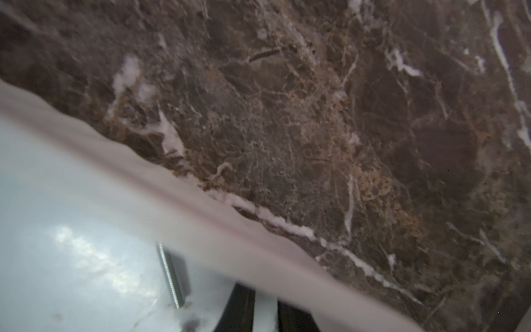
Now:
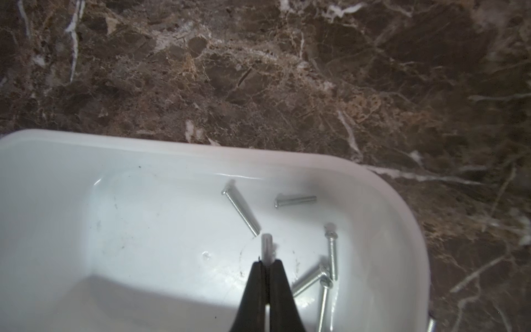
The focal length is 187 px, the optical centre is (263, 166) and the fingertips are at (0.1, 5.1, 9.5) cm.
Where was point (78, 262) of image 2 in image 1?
out of view
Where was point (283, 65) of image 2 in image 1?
[320, 78]
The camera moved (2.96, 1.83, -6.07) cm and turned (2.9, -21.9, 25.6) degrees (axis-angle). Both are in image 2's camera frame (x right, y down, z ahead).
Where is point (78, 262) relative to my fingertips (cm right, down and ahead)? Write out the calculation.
Match in image 1: out of view, so can't triangulate
Depth ~ 16.7 cm
Right of the camera ~ -16.6 cm
Down from the camera ~ 8.0 cm
From the fingertips = (right, down, depth) - fingertips = (-16.6, 8.0, 16.7) - (0.1, 5.1, 9.5) = (-16.7, 2.9, 7.2) cm
Is that point where the fingertips would close? no
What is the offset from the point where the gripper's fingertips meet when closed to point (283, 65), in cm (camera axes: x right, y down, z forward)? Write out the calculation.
Match in image 1: (320, 78)
Lens distortion: small
With the camera's turn undone = (320, 78) rotated by (-2.9, 21.9, -25.6) degrees = (354, 41)
Parallax in x = 354 - 283 = 71 px
Pixels from centre = 354 - 263 = 91 px
Depth = (focal length * move right - pixels from centre * move ahead) / parallax = (187 * 2.96 - 91 * (-6.07)) / 71 = (553.52 - (-552.37)) / 71 = 1105.89 / 71 = 15.6 cm
Right of the camera ~ 1.7 cm
Down from the camera ~ -7.9 cm
From the fingertips = (right, down, depth) - fingertips = (1.7, -7.9, 15.6) - (0.1, 5.1, 9.5) = (1.6, -13.0, 6.1) cm
Is that point where the fingertips would close? no
